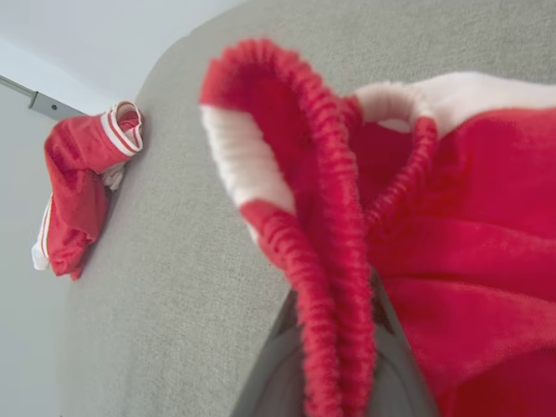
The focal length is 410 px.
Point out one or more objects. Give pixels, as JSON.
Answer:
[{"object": "waistband", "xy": [322, 264]}]

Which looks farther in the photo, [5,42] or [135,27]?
[5,42]

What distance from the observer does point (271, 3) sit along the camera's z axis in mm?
431

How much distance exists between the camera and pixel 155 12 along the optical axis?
0.73 metres

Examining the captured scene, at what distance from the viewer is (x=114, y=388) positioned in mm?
413

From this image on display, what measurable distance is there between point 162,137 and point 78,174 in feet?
0.31

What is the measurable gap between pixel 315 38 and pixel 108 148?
259 millimetres

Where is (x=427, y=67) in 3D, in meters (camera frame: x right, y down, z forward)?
(0.082, -0.077, 0.222)

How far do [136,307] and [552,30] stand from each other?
0.38 meters

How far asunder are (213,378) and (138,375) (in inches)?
5.16

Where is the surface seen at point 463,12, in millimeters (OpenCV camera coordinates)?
(100, -107, 220)

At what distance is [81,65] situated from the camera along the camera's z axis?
0.98 m

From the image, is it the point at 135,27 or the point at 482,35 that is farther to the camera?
the point at 135,27

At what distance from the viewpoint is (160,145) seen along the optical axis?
498 mm

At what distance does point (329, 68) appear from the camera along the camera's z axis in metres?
0.29

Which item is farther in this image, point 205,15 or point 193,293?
point 205,15

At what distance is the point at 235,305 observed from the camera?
279mm

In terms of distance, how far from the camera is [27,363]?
1.02 metres
